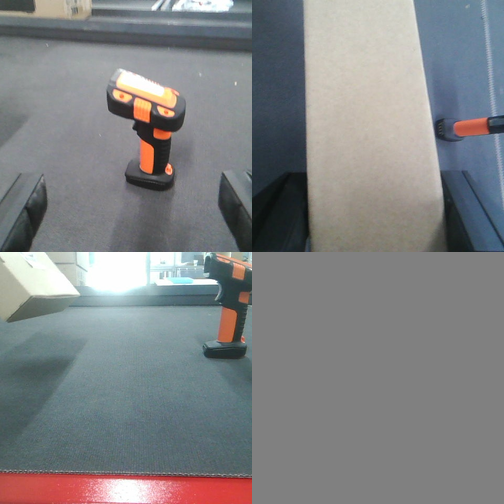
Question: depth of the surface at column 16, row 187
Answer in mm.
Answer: 101 millimetres.

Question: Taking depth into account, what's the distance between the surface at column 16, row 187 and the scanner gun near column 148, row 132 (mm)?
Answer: 271 millimetres.

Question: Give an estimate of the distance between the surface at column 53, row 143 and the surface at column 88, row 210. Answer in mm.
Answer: 180 millimetres.

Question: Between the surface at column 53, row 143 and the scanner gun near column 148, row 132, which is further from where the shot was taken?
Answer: The surface at column 53, row 143.

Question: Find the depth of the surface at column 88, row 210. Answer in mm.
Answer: 403 millimetres.

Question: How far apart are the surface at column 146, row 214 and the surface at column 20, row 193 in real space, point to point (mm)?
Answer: 321 millimetres.

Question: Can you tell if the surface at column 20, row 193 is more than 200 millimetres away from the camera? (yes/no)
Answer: No.

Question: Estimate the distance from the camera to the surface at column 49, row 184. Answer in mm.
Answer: 448 millimetres.

